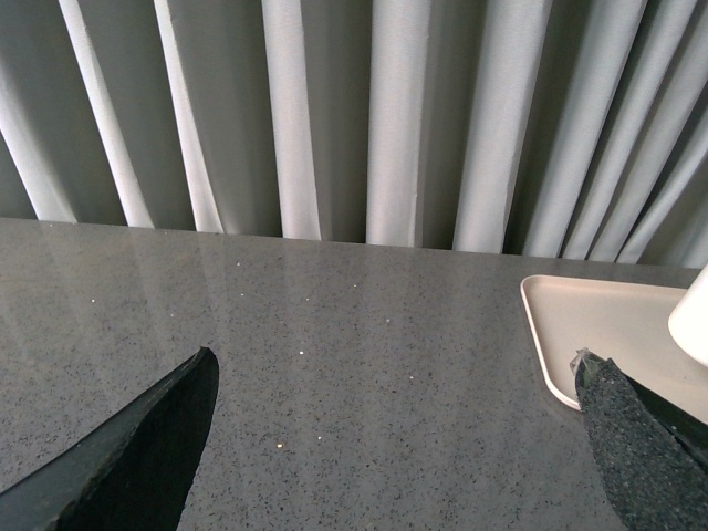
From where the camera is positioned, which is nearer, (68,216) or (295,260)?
(295,260)

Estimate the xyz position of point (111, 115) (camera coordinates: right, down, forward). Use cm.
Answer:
(-32.5, -21.1, 58.7)

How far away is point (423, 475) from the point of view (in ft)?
1.118

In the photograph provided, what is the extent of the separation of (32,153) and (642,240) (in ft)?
2.908

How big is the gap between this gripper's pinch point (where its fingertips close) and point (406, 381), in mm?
338

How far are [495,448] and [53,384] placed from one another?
408 millimetres

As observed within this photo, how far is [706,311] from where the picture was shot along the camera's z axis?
37.4cm

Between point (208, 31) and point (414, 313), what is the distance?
1.371 feet

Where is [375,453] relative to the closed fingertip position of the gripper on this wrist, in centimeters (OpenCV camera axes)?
(0.9, 12.5, 25.5)

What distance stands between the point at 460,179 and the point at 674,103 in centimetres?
26.0

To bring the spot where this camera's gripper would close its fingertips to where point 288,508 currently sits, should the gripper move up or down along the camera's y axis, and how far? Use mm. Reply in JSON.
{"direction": "down", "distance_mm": 149}

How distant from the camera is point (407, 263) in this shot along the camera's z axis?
2.031 ft

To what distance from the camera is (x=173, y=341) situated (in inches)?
18.59

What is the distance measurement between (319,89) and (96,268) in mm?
384

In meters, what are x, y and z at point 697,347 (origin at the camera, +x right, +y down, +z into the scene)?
(0.299, 0.065, 0.379)

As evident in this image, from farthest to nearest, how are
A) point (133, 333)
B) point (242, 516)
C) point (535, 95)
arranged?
1. point (535, 95)
2. point (133, 333)
3. point (242, 516)

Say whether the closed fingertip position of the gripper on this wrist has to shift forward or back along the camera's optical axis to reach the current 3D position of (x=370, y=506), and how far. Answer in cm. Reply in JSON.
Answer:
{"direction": "forward", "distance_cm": 21.8}

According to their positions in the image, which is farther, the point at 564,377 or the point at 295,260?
the point at 295,260

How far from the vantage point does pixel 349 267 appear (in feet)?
2.002

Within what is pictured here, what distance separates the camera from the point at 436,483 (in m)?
0.335

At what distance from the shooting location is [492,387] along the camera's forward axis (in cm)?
42.0

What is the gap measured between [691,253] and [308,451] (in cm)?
60.1

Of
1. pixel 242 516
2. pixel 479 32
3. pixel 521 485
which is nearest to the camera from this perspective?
pixel 242 516

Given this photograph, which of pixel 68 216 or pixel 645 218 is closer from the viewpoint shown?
pixel 645 218

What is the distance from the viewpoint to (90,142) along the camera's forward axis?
675 millimetres

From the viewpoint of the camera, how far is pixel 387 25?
0.495m

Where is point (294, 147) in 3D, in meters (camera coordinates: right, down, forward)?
(-0.078, -0.167, 0.590)
